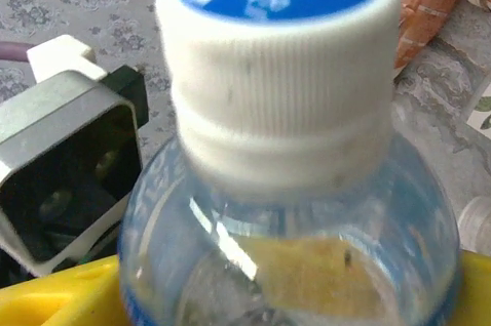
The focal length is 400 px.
The white cap at x=279, y=55: lateral and vertical shift needed to align the TCP in cm?
left 0, then up 6
